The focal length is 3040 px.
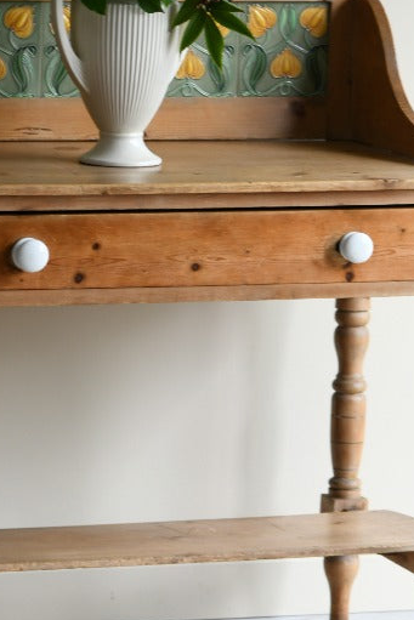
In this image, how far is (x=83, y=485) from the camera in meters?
5.72

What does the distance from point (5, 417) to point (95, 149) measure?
87 centimetres

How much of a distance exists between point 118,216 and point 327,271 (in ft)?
1.28

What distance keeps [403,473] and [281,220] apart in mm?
1414

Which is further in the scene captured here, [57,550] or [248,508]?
[248,508]

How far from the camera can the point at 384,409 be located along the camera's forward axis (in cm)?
597

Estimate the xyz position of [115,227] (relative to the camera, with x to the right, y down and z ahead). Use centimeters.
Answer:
(-14, -12, 457)

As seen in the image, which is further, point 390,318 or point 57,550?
point 390,318

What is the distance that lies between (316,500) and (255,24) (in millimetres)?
989

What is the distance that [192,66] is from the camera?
5468 mm

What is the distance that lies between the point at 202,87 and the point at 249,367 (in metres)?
0.62

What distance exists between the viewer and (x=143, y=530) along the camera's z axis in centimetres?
518

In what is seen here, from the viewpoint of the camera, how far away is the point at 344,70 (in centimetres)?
556

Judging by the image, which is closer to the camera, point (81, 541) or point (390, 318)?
point (81, 541)

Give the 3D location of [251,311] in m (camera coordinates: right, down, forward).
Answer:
(0.09, 0.00, 5.82)

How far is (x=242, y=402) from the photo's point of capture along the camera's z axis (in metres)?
5.83

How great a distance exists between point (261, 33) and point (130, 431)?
0.81 metres

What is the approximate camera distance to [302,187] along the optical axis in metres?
4.67

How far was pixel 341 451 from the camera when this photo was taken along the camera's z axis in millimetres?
5651

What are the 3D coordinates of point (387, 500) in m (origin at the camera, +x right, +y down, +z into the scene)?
(0.36, 0.37, 6.01)

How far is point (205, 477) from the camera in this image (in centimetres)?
582
